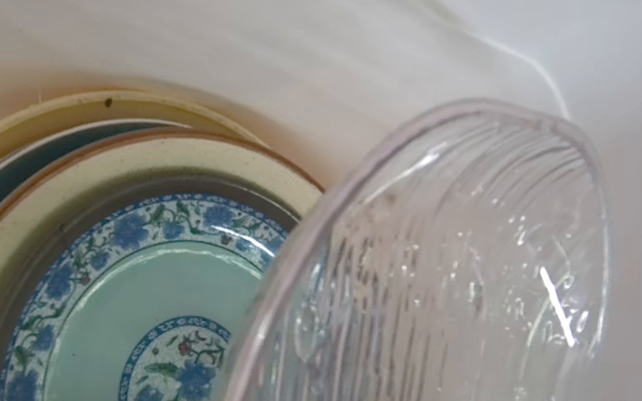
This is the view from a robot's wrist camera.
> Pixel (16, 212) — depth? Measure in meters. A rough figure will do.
0.14 m
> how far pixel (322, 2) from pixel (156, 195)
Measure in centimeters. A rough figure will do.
7 cm
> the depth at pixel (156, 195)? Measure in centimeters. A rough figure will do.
17 cm
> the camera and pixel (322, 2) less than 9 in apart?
yes
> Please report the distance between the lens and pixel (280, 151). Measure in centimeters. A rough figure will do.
22 cm
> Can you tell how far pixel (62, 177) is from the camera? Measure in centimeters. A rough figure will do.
15 cm
